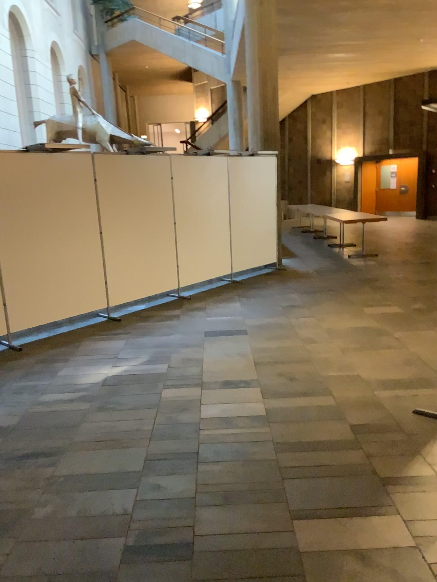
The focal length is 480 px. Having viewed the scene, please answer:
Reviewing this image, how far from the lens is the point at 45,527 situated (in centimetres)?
226

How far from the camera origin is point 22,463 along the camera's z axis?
281cm

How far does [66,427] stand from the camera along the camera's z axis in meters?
3.20

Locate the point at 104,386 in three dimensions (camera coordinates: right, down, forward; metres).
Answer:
(-0.89, 0.80, 3.82)

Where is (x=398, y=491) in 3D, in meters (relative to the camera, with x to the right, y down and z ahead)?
(0.90, 1.02, 2.40)

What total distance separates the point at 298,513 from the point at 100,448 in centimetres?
128

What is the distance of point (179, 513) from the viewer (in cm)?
231

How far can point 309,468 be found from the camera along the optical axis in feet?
8.59

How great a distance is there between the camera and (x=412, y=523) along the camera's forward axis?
2176mm

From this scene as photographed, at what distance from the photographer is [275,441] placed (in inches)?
115

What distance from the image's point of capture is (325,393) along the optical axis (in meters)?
3.53

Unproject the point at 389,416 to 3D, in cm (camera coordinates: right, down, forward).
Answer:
(112, 85, 315)

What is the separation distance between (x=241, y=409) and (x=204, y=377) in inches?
26.2

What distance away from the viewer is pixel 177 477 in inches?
102

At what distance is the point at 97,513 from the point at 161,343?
2.57m
